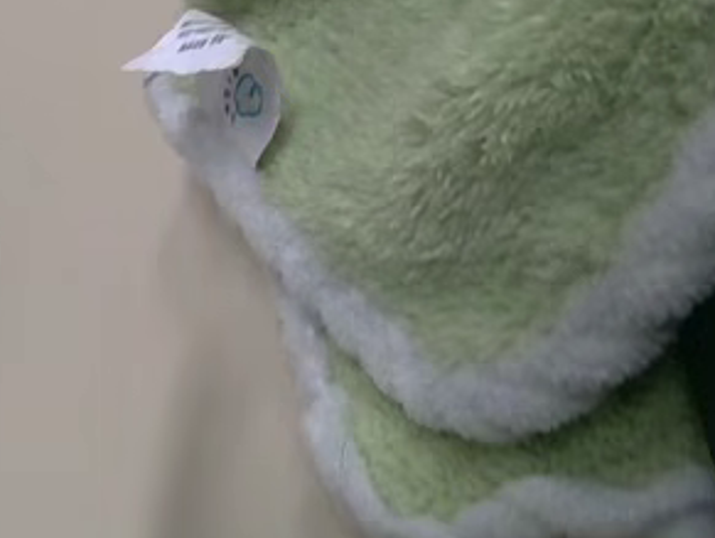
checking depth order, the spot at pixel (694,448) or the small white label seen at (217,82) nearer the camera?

The spot at pixel (694,448)

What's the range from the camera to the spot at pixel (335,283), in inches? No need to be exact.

4 inches

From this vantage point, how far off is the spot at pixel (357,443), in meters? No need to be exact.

0.11 meters

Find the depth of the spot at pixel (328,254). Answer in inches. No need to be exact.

4 inches

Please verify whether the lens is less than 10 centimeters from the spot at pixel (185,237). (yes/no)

No

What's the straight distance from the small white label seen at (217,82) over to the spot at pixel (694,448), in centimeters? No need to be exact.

7 centimeters

